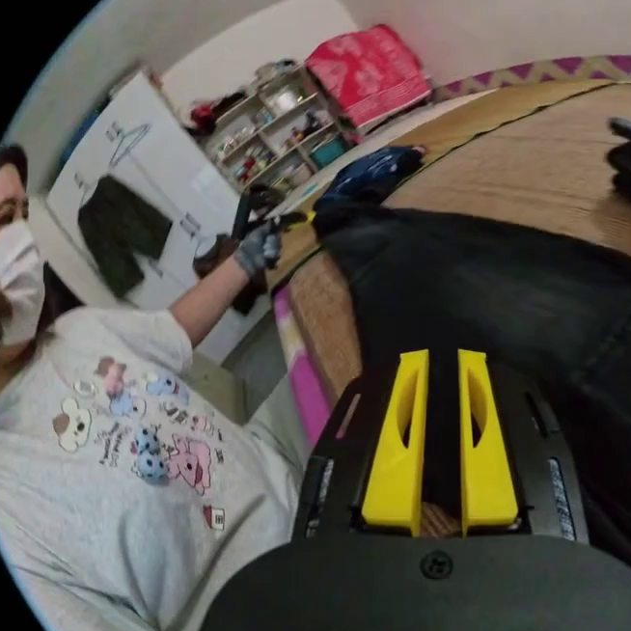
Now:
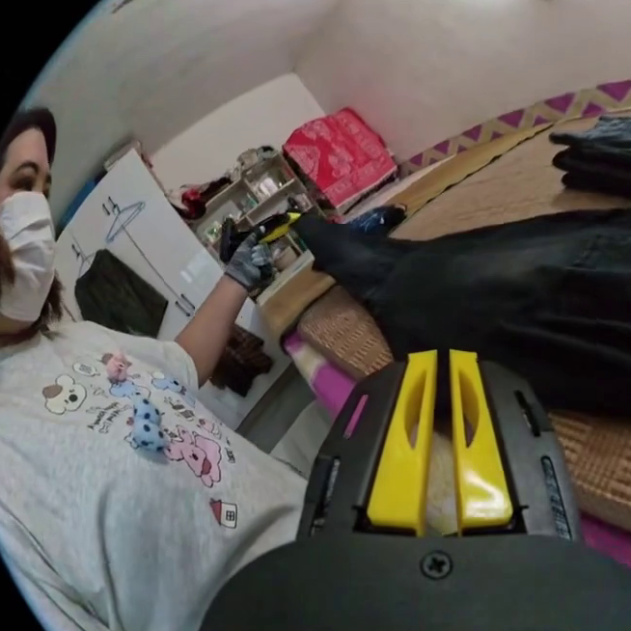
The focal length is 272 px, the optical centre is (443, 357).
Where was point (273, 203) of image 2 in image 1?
[290, 117]
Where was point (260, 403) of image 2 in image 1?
[260, 325]
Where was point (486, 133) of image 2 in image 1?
[536, 73]
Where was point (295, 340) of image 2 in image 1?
[284, 299]
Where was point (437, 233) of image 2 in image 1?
[448, 208]
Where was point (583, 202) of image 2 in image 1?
[630, 232]
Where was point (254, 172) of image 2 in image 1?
[271, 86]
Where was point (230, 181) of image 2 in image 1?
[244, 96]
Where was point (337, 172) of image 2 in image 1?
[363, 90]
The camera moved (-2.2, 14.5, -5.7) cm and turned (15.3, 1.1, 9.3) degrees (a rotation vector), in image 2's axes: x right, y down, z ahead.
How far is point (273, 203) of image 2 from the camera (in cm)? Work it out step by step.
In image 1: (290, 117)
Lens distortion: too large to triangulate
Estimated depth ≈ 232.6 cm
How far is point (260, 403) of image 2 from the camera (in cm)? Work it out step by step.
In image 1: (260, 325)
Lens distortion: too large to triangulate
Estimated depth ≈ 235.8 cm
